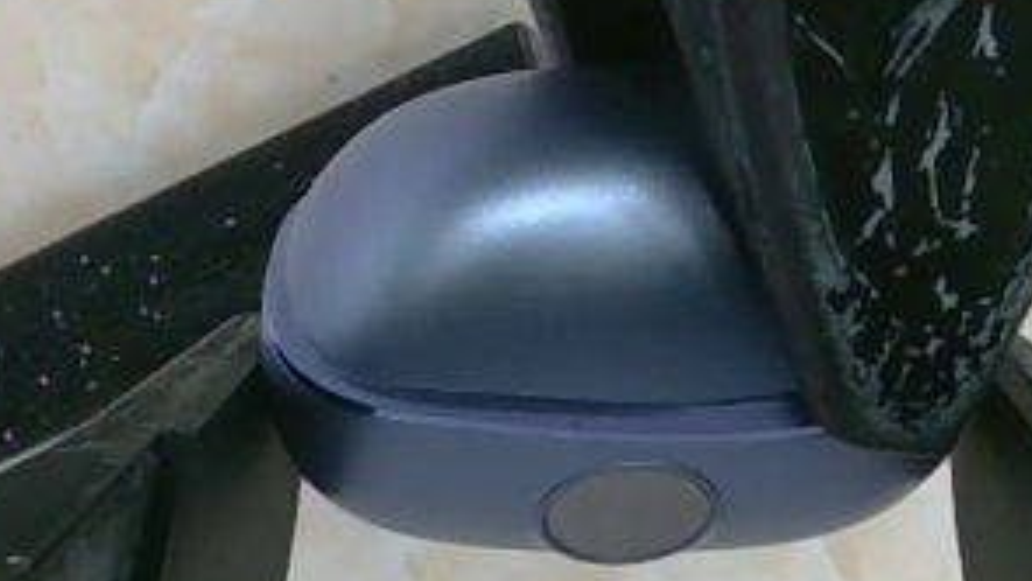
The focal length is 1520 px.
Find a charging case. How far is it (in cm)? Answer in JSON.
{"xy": [512, 278], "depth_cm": 11.6}
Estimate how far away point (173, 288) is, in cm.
31.5
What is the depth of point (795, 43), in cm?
9.6
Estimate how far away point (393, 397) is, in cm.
12.0
